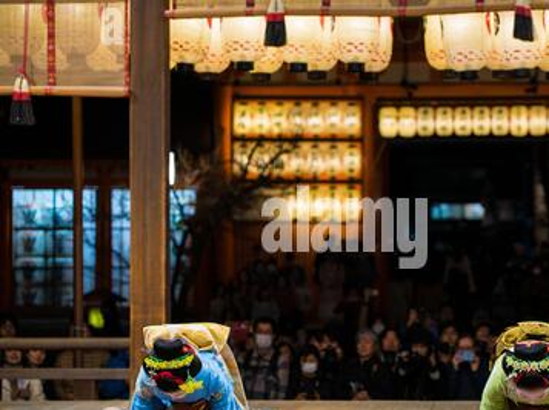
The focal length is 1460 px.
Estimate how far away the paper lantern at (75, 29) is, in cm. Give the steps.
Edge pixels: (77, 3), (77, 54)
Physical span ≈ 34.8 cm
Span in pixels = 54 − 3 = 51 px
Depth = focal length × physical span / span in pixels = 1460 × 34.8 / 51 = 996.2 cm
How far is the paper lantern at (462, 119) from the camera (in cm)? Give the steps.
Edge pixels: (462, 106), (462, 136)
Physical span ≈ 33.8 cm
Span in pixels = 136 − 106 = 30 px
Depth = focal length × physical span / span in pixels = 1460 × 33.8 / 30 = 1644.9 cm
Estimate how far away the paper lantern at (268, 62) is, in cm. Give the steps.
Edge pixels: (253, 62), (283, 62)
Physical span ≈ 24.1 cm
Span in pixels = 283 − 253 = 30 px
Depth = focal length × physical span / span in pixels = 1460 × 24.1 / 30 = 1172.9 cm
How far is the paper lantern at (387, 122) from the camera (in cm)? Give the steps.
Edge pixels: (387, 106), (388, 138)
Physical span ≈ 36.7 cm
Span in pixels = √((388 − 387)² + (138 − 106)²) = 32 px
Depth = focal length × physical span / span in pixels = 1460 × 36.7 / 32 = 1674.4 cm
